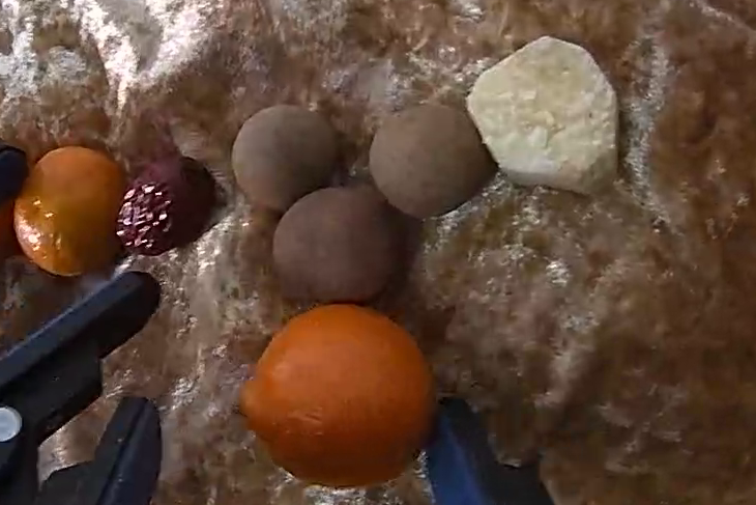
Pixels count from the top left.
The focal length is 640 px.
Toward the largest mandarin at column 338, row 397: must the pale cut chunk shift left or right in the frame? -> Left.
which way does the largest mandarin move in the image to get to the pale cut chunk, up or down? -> Up.
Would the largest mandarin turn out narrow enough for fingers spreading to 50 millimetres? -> Yes.
